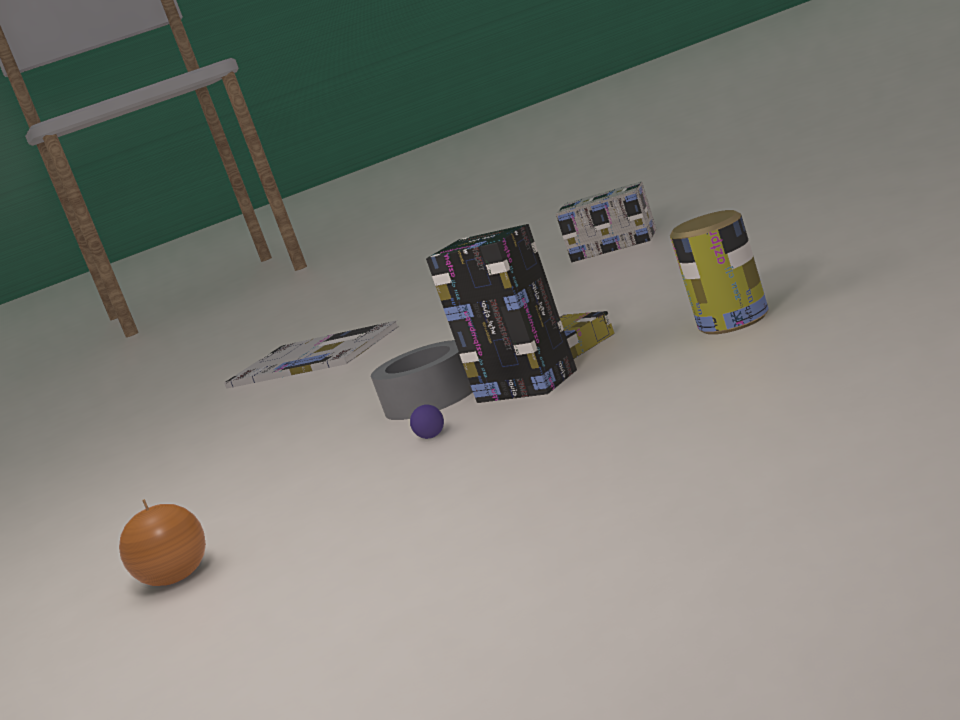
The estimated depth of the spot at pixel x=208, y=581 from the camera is 1.14 m.
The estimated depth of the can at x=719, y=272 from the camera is 1.30 m.
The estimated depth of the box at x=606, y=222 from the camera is 1.89 m.
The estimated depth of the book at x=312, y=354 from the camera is 1.86 m.
